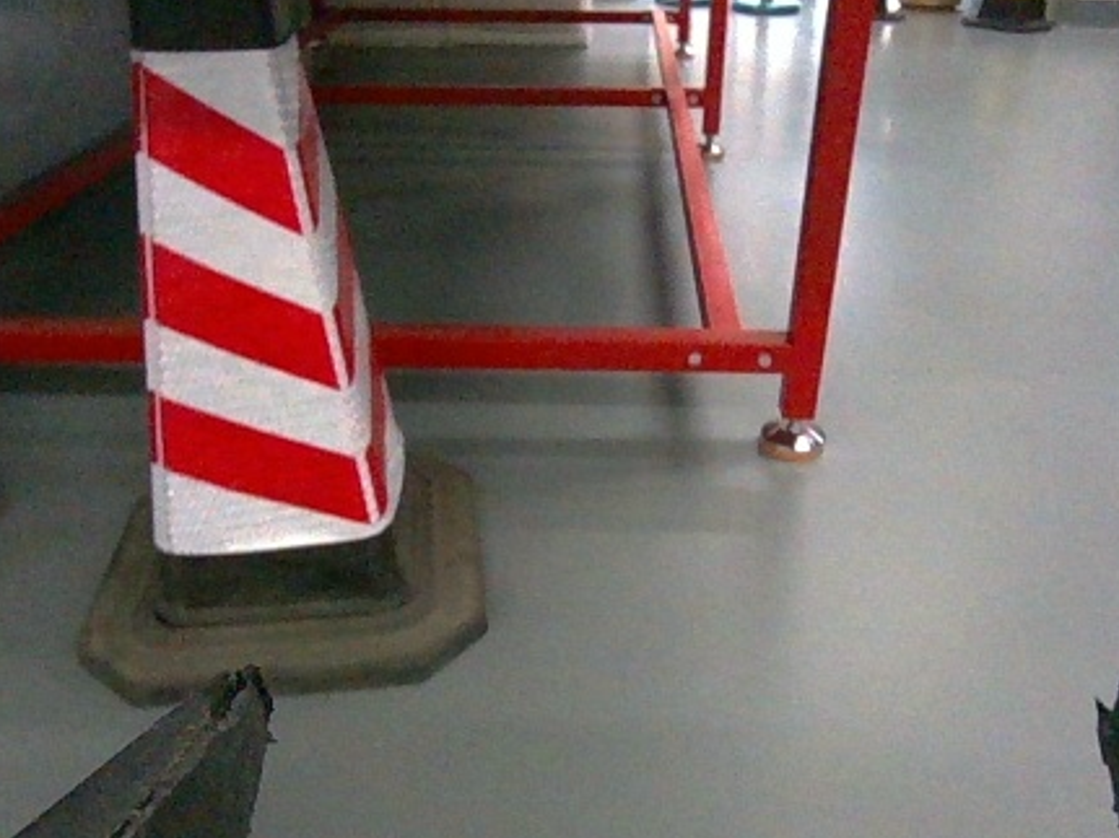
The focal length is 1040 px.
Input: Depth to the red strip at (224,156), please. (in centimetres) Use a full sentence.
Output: The red strip at (224,156) has a depth from the camera of 78.7 centimetres.
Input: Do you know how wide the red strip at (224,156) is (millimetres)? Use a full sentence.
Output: The true width of the red strip at (224,156) is 51 millimetres.
